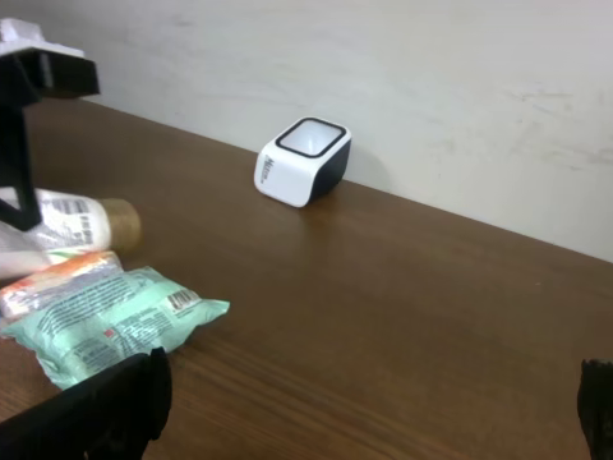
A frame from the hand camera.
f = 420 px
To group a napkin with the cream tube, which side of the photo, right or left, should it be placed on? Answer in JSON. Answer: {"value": "left"}
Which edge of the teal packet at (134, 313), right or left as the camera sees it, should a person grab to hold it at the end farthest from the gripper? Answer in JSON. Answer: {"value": "left"}
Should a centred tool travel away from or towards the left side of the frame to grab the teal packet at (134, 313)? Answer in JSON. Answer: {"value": "towards"}
